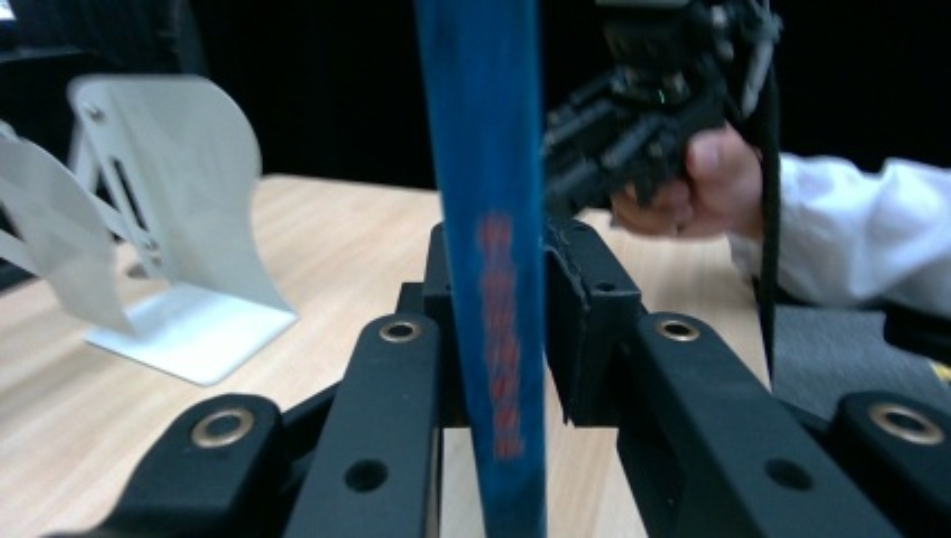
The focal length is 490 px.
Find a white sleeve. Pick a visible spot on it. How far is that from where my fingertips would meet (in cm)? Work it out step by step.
Where the fingertips would meet: at (519, 277), depth: about 11.2 cm
White sleeve: at (862, 220), depth: about 30.7 cm
Ahead = object depth - fingertip depth = 30.7 - 11.2 = 19.5 cm
Right of the fingertips: about 23.6 cm
Down from the fingertips: about -3.3 cm
Straight-line distance = sqrt(ahead^2 + right^2 + down^2) = sqrt(19.5^2 + 23.6^2 + (-3.3)^2) = 30.8 cm
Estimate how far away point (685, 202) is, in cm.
29.2
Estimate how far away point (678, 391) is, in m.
0.062
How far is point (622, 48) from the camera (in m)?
0.272
